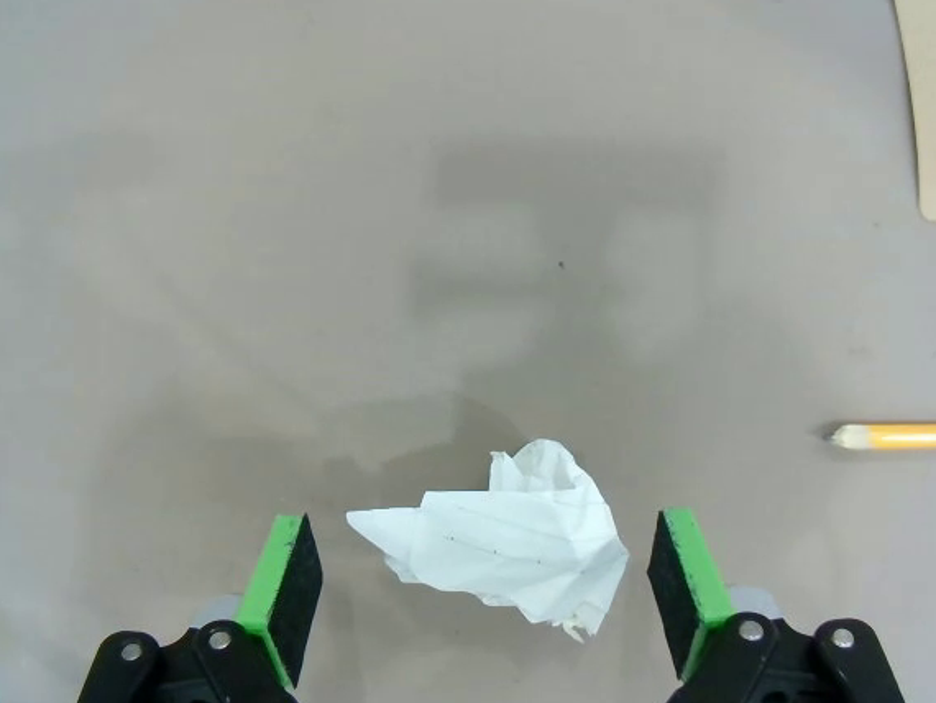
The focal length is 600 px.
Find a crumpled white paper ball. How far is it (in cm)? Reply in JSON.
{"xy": [504, 542], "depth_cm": 12.3}
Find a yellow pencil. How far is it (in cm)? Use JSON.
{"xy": [930, 436], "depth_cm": 15.4}
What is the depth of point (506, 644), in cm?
17.3
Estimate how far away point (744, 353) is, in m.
0.159
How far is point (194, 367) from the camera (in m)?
0.166
